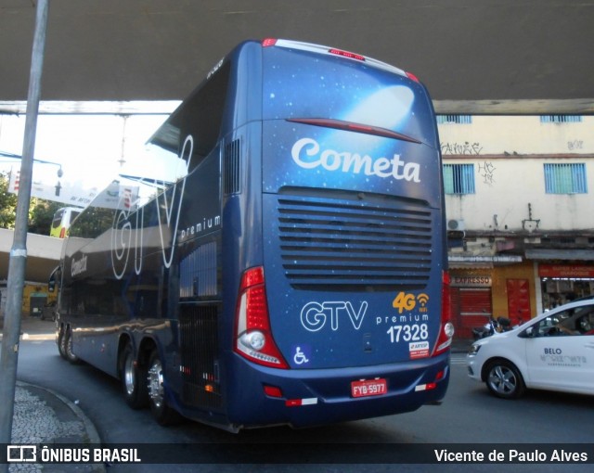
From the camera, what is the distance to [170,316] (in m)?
5.92

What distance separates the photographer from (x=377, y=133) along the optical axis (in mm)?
5281

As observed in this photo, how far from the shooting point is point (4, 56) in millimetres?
9438

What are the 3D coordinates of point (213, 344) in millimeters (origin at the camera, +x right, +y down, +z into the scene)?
(-799, 1039, 4812)

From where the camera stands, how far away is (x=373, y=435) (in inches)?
241

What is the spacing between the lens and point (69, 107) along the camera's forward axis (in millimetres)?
11773

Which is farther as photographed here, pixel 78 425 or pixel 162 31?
pixel 162 31

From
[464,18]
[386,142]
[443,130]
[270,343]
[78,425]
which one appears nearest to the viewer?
[270,343]

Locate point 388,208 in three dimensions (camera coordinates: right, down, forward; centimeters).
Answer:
(96, -30, 526)

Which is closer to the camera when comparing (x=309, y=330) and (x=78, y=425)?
(x=309, y=330)

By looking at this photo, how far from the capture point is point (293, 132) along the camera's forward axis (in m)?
4.83

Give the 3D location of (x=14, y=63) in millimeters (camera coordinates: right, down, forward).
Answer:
(-5495, -3366, 9734)

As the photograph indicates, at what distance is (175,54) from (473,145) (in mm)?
15554

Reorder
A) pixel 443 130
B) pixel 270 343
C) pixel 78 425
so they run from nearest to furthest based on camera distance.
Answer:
1. pixel 270 343
2. pixel 78 425
3. pixel 443 130

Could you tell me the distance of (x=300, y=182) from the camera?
188 inches

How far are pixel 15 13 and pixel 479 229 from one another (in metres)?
17.9

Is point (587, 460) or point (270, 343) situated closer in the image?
point (270, 343)

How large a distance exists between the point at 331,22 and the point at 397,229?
15.4 feet

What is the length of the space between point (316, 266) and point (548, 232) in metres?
18.5

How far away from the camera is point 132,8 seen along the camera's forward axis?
314 inches

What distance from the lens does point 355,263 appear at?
4.95 m

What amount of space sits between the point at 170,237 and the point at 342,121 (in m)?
2.57

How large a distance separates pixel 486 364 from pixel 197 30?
773 centimetres
